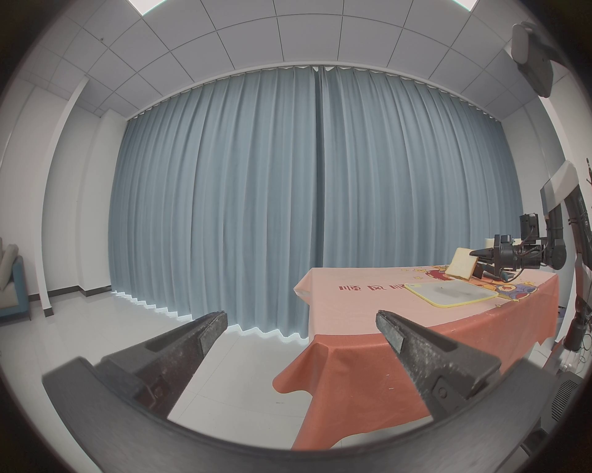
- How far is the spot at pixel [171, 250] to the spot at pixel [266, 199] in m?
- 1.11 meters.
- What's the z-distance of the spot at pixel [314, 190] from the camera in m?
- 1.26 meters.
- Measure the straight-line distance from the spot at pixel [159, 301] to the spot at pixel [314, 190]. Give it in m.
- 2.07 meters.
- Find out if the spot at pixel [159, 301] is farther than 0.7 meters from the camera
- Yep.
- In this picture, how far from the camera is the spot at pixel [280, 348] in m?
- 1.17 meters.
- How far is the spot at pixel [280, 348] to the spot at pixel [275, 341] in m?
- 0.11 meters.
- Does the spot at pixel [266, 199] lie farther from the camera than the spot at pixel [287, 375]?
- Yep.
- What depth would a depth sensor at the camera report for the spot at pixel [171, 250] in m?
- 1.38 meters.
